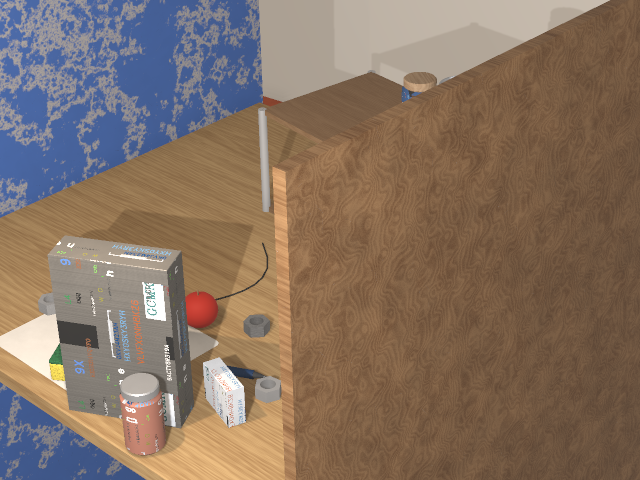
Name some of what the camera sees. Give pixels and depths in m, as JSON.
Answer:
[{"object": "nut", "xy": [268, 389], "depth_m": 2.065}, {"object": "jar", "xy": [142, 414], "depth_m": 1.920}]

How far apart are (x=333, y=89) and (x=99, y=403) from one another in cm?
84.0

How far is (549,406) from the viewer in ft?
7.03

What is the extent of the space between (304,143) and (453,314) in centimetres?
110.4

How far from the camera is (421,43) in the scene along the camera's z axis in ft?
15.68

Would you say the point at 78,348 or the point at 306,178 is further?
the point at 78,348

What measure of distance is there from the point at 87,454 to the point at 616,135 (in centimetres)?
154.3

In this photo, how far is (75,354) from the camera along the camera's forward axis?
2001 mm

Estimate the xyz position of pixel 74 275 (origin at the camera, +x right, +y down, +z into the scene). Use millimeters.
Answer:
(-355, 51, 1926)

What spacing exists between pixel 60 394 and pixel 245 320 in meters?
0.33

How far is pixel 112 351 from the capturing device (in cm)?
197.8

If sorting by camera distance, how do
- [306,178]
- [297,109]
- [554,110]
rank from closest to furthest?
[306,178]
[554,110]
[297,109]

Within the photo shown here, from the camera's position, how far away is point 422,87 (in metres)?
2.23

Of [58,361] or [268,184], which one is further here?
[268,184]

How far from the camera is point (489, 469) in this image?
205.8cm

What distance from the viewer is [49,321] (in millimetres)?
2277

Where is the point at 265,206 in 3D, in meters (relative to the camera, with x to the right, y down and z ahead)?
(-0.106, -0.065, 2.591)

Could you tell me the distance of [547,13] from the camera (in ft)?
14.46
